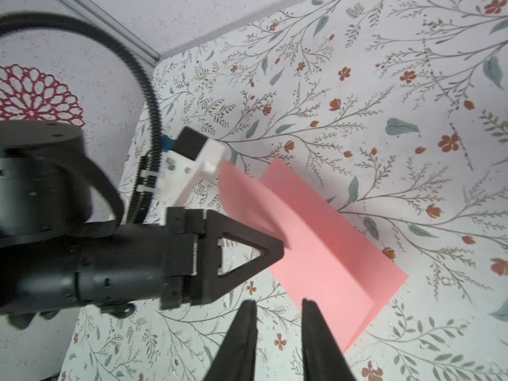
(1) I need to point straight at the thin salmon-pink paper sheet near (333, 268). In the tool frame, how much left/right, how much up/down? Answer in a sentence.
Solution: To line the gripper up with the thin salmon-pink paper sheet near (333, 268) in its own frame, it should move 0.047 meters to the right and 0.069 meters down.
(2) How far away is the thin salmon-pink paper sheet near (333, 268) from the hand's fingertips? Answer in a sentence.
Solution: Measured at the fingertips, my distance to the thin salmon-pink paper sheet near (333, 268) is 0.120 meters.
